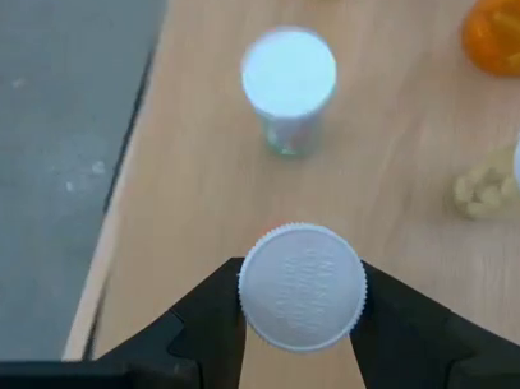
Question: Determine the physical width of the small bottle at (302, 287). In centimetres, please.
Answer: I'd estimate 2.6cm.

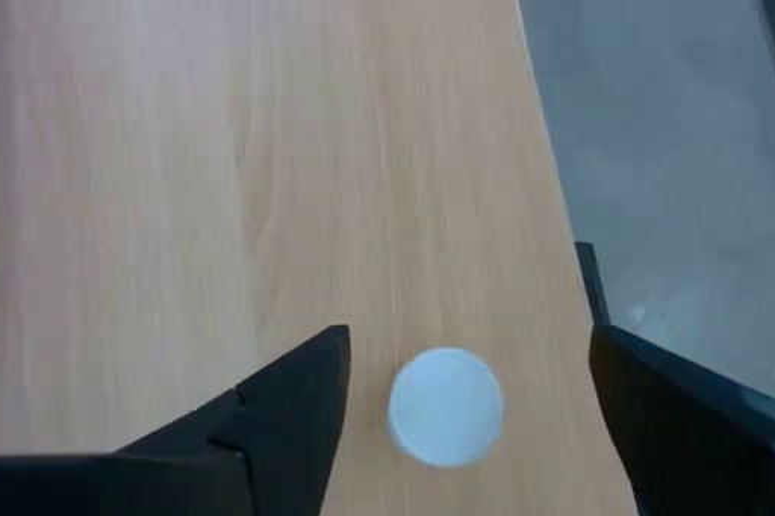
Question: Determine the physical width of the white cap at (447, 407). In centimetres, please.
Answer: I'd estimate 2.8cm.

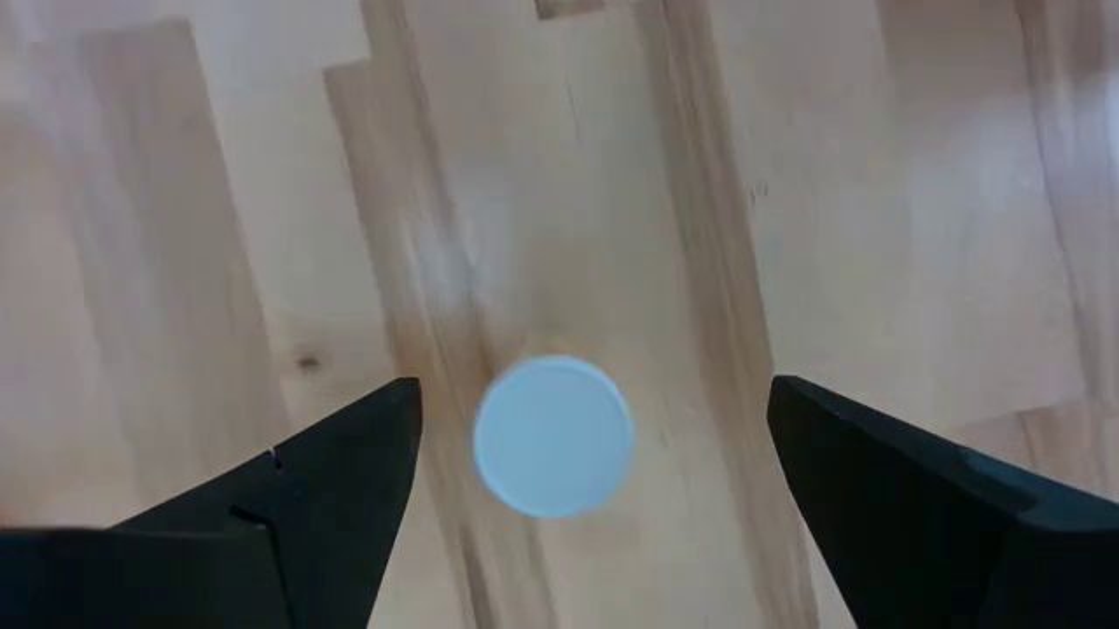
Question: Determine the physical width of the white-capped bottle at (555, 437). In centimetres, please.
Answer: I'd estimate 2.6cm.

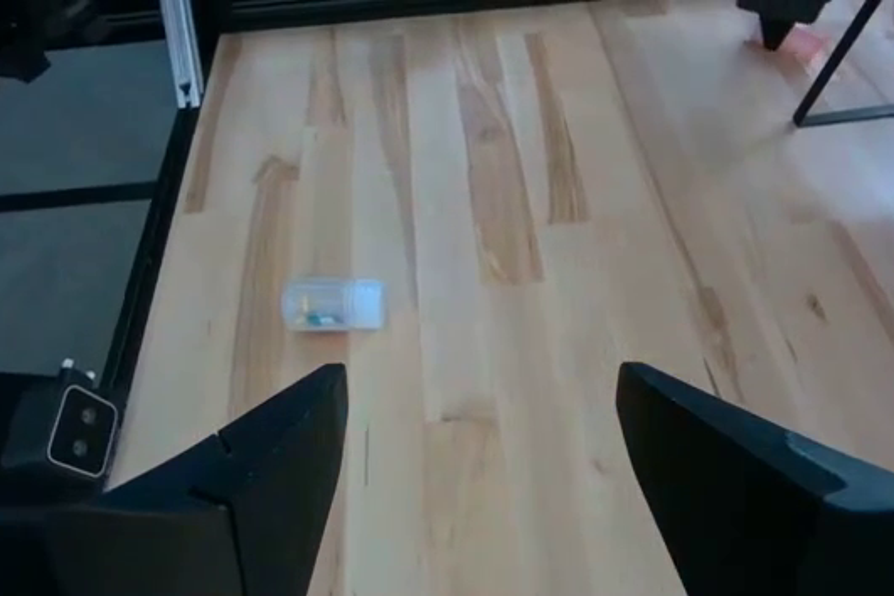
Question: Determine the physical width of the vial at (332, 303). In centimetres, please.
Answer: I'd estimate 3.3cm.

